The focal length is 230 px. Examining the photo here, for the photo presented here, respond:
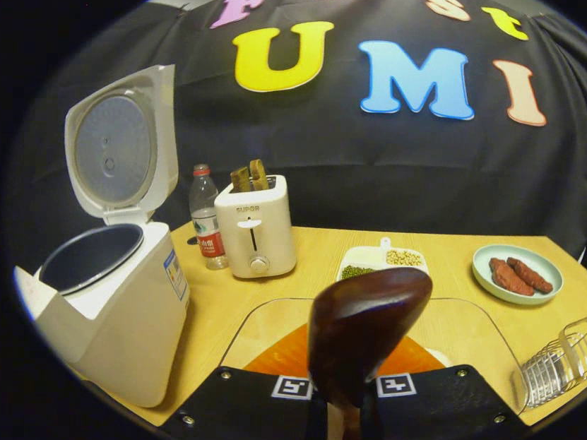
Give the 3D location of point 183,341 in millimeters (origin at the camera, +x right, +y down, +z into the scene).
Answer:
(-166, 186, 248)

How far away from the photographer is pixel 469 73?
1.253ft

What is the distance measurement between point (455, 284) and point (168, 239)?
1.422ft

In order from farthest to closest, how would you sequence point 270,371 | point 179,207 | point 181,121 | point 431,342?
1. point 179,207
2. point 181,121
3. point 431,342
4. point 270,371

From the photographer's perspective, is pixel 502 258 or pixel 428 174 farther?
pixel 428 174

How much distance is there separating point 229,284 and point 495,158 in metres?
0.774

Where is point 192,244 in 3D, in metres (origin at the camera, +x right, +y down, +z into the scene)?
(-0.267, 0.070, 0.551)

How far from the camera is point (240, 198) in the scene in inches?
13.43

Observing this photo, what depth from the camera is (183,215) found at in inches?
31.51

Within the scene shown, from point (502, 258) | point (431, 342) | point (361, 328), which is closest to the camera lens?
point (361, 328)

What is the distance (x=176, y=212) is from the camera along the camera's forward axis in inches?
31.71

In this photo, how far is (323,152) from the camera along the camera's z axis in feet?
1.983

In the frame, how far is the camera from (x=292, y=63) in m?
0.512

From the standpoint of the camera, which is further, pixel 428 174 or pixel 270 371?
pixel 428 174

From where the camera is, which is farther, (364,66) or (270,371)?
(364,66)

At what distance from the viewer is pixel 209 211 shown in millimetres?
381

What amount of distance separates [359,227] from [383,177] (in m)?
0.180

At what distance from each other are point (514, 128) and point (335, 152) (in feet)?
1.917

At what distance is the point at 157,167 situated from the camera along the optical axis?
255 millimetres

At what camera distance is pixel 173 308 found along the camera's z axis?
236 mm

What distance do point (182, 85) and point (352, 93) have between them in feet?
1.938

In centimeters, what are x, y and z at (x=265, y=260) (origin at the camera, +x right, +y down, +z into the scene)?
(-4.6, 7.5, 36.5)

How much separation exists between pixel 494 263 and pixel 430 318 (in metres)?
0.213
